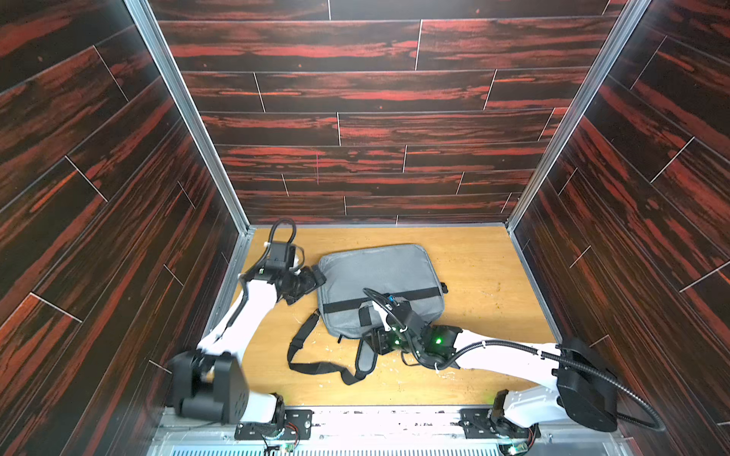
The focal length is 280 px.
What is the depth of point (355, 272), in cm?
100.0
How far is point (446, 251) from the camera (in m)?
1.135
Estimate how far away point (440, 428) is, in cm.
75.4
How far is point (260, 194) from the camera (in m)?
1.132
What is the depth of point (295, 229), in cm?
75.2
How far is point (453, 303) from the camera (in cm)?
98.1
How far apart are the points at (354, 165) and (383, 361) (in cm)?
67.3
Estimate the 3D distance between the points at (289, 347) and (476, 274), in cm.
73.1
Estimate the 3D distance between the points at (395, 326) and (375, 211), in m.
0.668
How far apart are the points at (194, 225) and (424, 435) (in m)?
0.934
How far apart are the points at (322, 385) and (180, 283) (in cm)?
52.7
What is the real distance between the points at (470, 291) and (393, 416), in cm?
50.1
